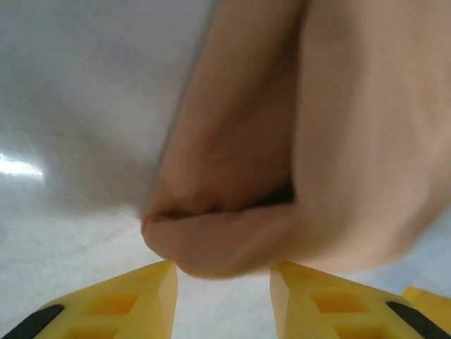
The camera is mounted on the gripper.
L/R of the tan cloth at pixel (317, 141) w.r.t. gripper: Right
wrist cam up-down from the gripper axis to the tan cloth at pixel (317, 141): Up: 4 cm
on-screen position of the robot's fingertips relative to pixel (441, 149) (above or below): Below
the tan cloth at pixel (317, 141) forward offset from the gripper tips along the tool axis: 3 cm
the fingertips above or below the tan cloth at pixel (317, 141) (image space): Below
